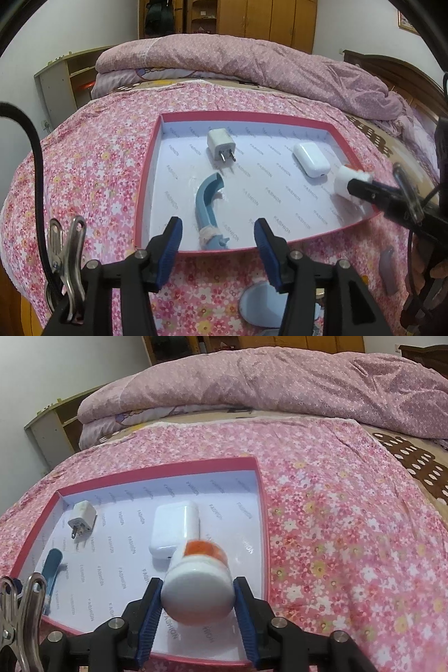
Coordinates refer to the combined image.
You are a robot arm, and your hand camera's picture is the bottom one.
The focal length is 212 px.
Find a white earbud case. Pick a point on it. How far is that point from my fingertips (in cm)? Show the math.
Where the fingertips would meet: at (201, 587), depth ≈ 12.9 cm
White earbud case: at (174, 526), depth ≈ 17.1 cm
Forward = object depth - fingertip depth = 17.1 - 12.9 = 4.2 cm
Right of the fingertips ≈ -2.2 cm
Down from the fingertips ≈ -3.8 cm
Straight-line distance = √(forward² + right² + down²) = √(4.2² + (-2.2)² + (-3.8)²) = 6.1 cm
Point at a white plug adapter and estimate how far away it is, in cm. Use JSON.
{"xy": [82, 515], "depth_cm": 20.9}
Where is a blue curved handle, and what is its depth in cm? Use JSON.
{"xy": [50, 573], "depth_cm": 19.0}
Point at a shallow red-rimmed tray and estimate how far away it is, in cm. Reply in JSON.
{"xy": [263, 518], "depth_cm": 16.0}
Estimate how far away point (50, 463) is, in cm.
129.2
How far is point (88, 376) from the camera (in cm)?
148.6
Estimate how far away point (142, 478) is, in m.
0.229
